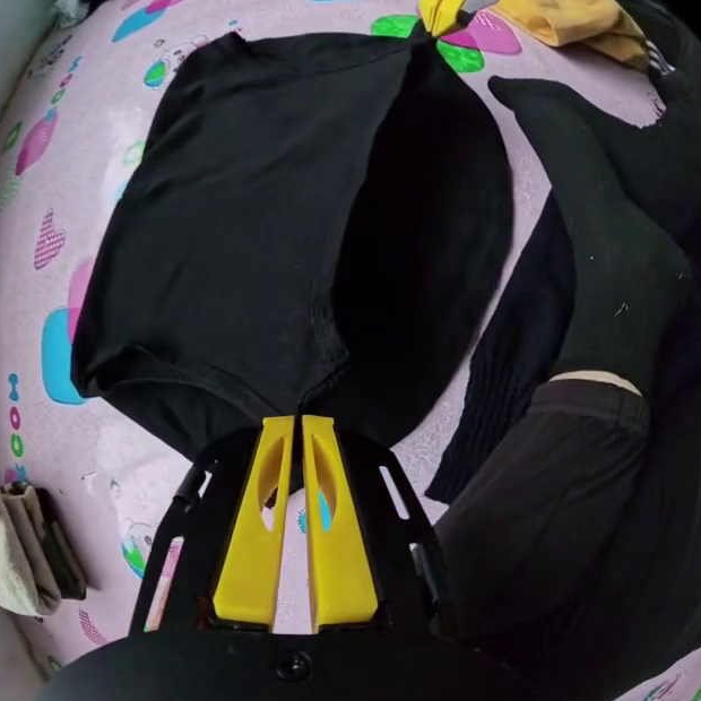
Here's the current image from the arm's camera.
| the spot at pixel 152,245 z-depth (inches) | 11.0 |
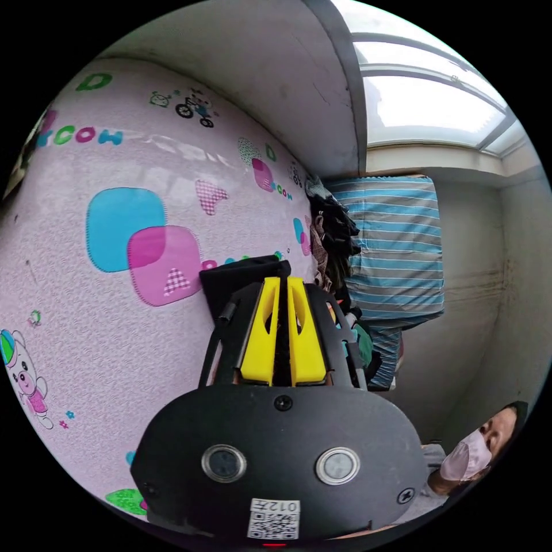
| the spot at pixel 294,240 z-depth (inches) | 25.5 |
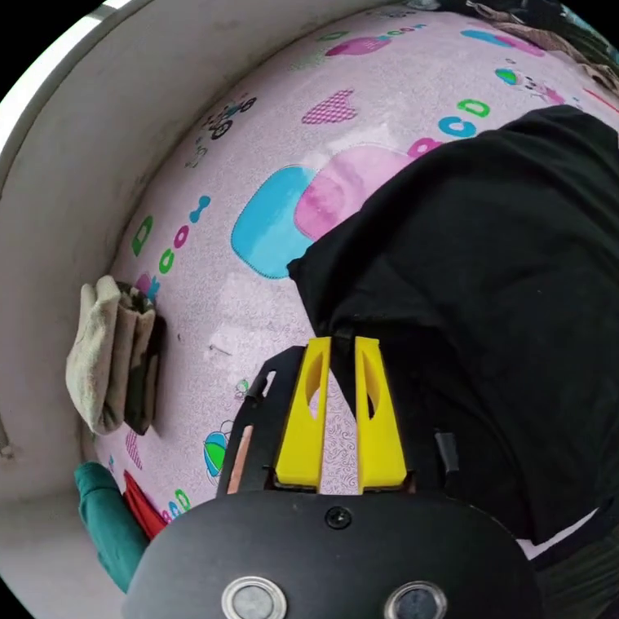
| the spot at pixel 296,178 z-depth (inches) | 9.2 |
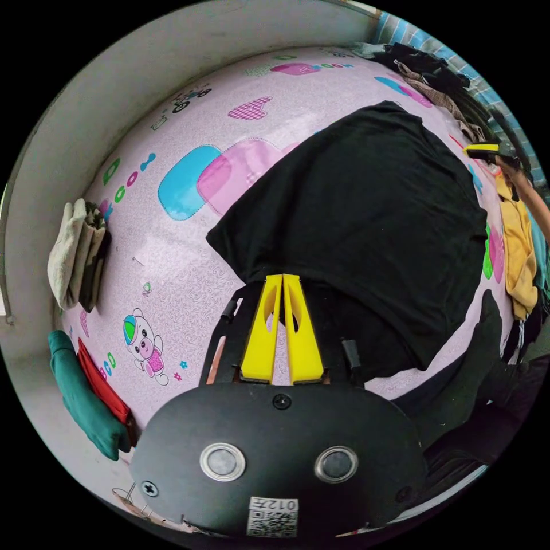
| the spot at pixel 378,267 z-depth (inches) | 6.5 |
